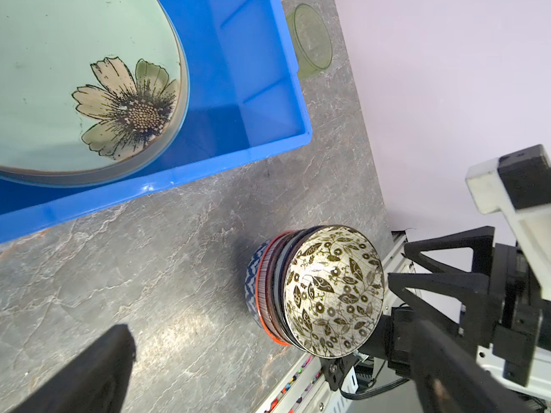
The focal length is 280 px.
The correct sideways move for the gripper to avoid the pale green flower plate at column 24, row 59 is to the right.
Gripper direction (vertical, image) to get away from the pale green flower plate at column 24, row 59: down.
